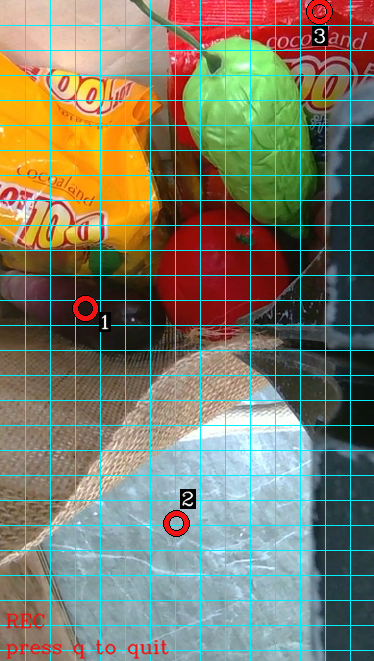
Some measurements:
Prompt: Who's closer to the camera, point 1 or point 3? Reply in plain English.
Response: When point 1 and point 3 are compared by distance to the camera, the closer is point 3.

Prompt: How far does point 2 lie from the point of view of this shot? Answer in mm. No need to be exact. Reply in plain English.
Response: The scene depth at point 2 is 348mm.

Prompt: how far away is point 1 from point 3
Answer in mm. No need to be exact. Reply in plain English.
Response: The distance of point 3 from point 1 is about 182mm.

